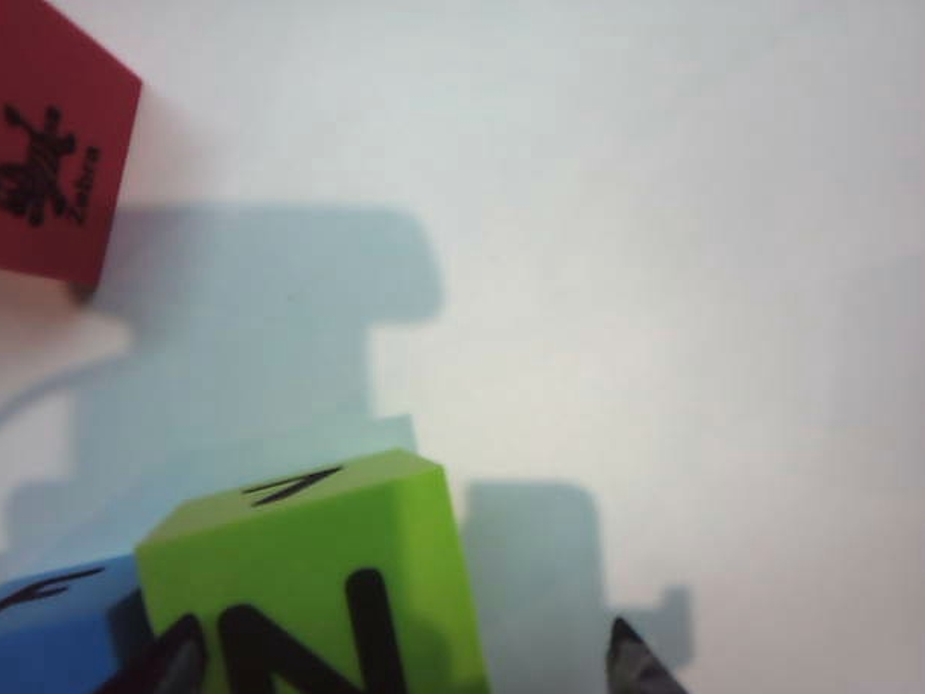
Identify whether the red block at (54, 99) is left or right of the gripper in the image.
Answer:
left
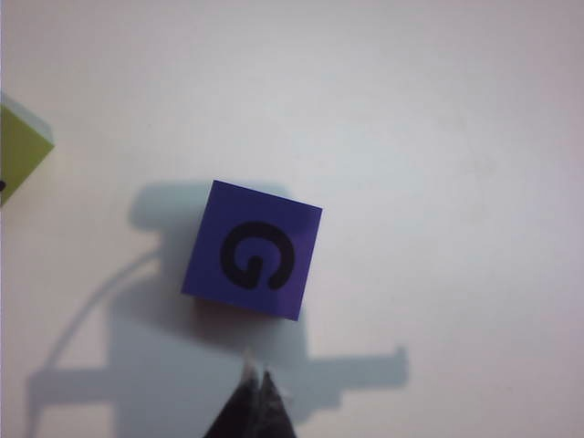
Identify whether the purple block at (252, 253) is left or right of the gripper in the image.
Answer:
left
